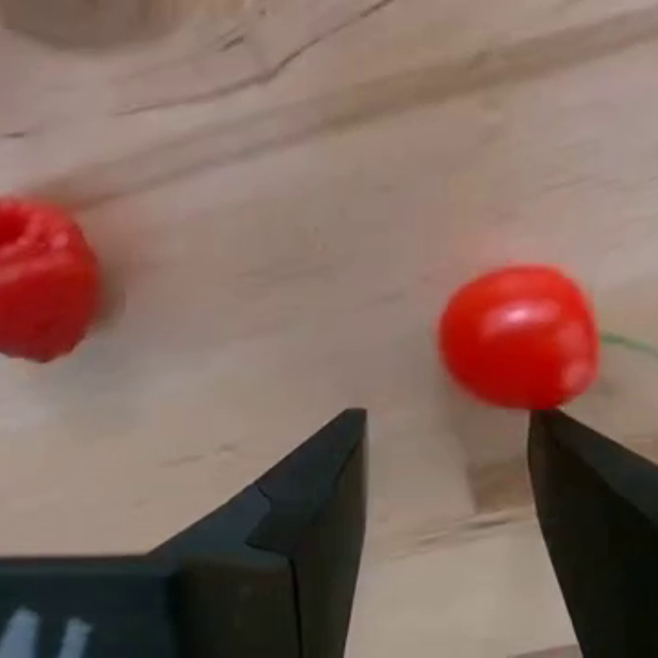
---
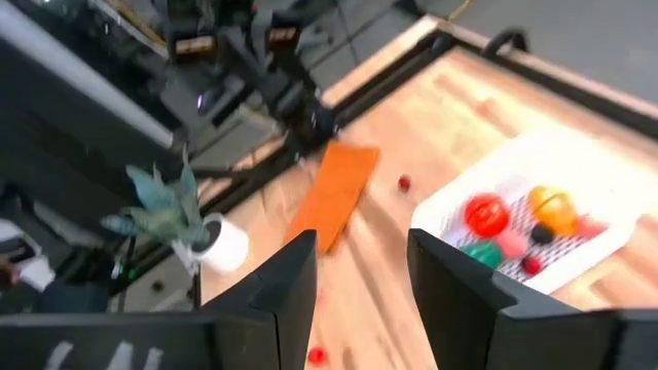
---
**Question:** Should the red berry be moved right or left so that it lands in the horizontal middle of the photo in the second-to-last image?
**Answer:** right

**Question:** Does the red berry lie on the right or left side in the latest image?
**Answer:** right

